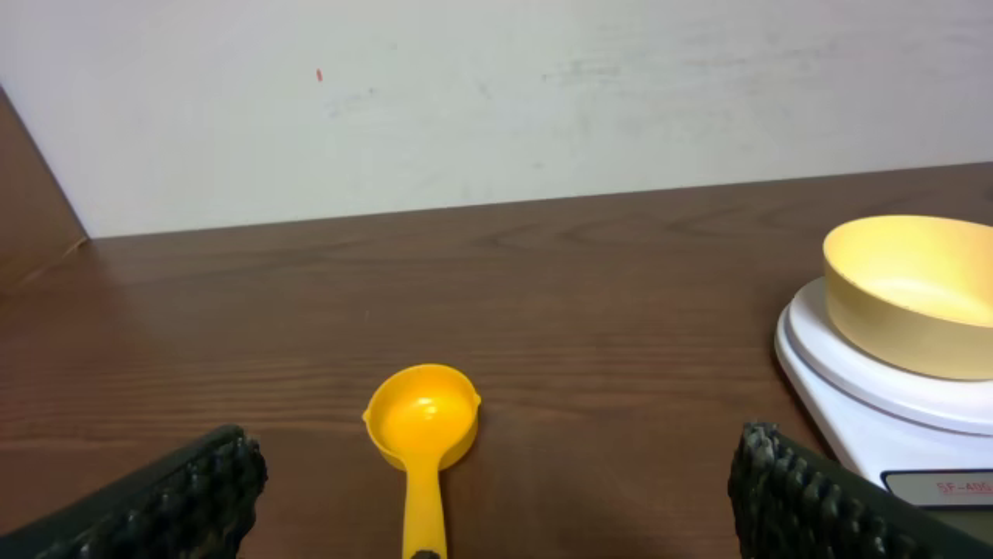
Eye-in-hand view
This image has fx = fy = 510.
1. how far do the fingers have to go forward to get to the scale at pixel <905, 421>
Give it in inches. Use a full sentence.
The remaining forward travel before the fingers are even with the scale at pixel <905, 421> is 5.1 inches.
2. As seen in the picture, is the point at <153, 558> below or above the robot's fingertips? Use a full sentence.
In the picture, the point at <153, 558> is below the robot's fingertips.
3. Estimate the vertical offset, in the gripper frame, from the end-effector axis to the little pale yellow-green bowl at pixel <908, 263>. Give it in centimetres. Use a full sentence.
For the arm to point straight at the little pale yellow-green bowl at pixel <908, 263>, its up/down shift in the gripper's frame is 5.8 centimetres down.
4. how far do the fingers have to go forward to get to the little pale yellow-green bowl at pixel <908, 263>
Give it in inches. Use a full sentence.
The remaining forward travel before the fingers are even with the little pale yellow-green bowl at pixel <908, 263> is 8.7 inches.
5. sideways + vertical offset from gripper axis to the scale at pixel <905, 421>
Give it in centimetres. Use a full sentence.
In the gripper frame, pointing the fingers straight at the scale at pixel <905, 421> calls for a shift of 20.9 centimetres to the right and 10.6 centimetres down.
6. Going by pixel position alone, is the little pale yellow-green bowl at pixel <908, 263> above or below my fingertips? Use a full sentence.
The little pale yellow-green bowl at pixel <908, 263> appears above the fingertips in the image.
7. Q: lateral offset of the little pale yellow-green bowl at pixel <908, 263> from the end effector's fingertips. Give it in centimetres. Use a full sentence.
Relative to the jaws, the side-to-side position of the little pale yellow-green bowl at pixel <908, 263> is 26.0 centimetres to the right.
